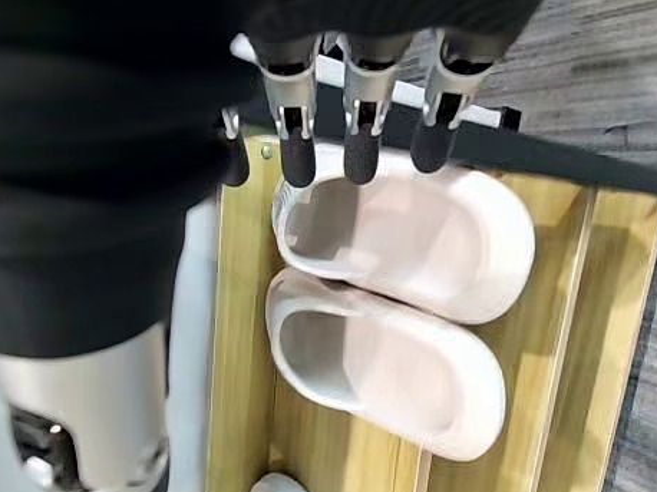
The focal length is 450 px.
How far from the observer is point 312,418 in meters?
0.426

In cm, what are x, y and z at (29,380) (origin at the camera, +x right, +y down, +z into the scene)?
(-3.6, 1.6, 5.0)

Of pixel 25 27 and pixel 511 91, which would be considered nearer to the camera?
pixel 25 27

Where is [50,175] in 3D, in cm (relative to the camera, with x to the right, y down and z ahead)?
(-2.7, -0.7, 4.1)

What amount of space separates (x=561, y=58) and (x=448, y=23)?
673 mm

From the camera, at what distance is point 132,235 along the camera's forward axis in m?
0.049

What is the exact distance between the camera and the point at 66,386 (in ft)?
0.166

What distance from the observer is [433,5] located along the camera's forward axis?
0.236 ft

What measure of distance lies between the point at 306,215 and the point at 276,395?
227mm

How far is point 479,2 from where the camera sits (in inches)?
2.89

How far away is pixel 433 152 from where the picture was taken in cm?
17.6

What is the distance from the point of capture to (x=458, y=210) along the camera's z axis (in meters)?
0.268

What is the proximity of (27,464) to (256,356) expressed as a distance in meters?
0.394

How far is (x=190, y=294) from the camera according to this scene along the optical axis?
1.341 feet

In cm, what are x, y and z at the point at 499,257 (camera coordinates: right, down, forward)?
(8.9, 0.7, 25.2)

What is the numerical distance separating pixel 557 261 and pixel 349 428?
237 mm

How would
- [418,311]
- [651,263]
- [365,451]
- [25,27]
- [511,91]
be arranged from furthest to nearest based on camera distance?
[511,91], [651,263], [365,451], [418,311], [25,27]

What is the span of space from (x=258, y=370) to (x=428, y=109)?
0.348 metres

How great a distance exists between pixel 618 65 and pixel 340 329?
50.9 centimetres

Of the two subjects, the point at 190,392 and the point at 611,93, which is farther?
the point at 611,93

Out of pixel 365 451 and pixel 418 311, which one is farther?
pixel 365 451

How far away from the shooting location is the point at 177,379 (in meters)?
0.419

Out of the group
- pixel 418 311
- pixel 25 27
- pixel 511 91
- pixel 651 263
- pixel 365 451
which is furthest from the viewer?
pixel 511 91
